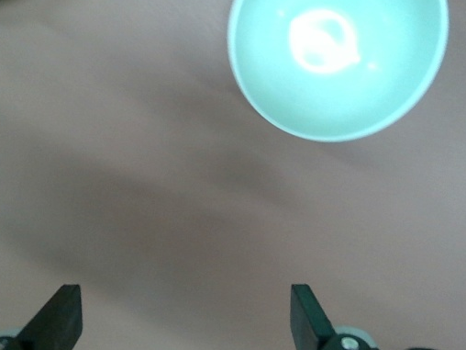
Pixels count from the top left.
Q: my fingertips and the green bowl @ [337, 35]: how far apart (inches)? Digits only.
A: 8.2
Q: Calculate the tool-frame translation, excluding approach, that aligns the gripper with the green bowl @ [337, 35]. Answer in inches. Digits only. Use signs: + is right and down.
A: 4.1, -5.6
